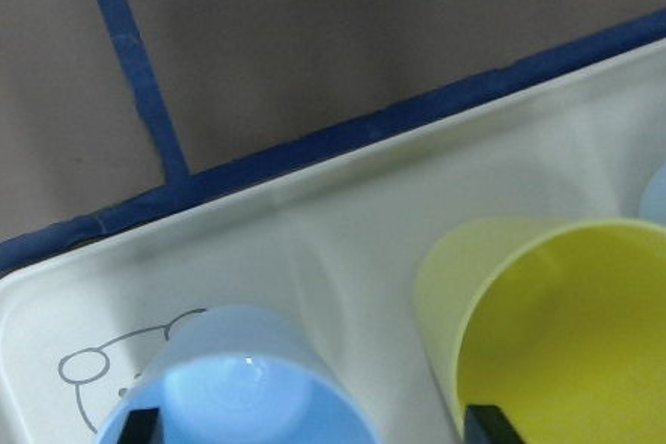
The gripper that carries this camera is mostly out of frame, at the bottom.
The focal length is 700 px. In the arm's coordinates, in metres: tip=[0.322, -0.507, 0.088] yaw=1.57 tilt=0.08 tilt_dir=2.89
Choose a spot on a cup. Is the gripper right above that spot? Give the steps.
Cup: at (587, 327)
Going straight down, the gripper lands at: (292, 344)
Error right in the image ≈ 0.095 m
Error up in the image ≈ 0.008 m
Image right, in the arm's axes = (cos(yaw), sin(yaw)) = (cos(1.57), sin(1.57)) = (0.001, 1.000)
Image up, in the arm's axes = (-sin(yaw), cos(yaw)) = (-1.000, 0.001)
Move = error right · image right + error up · image up = 0.095 · (0.001, 1.000) + 0.008 · (-1.000, 0.001) = (-0.008, 0.095) m
Target = tip + move = (0.322, -0.507) + (-0.008, 0.095) = (0.314, -0.412) m
Length of the move = √((-0.008)² + 0.095²) = 0.095 m
Lined up (within 0.02 m)? 0.095 ≥ 0.02, so no
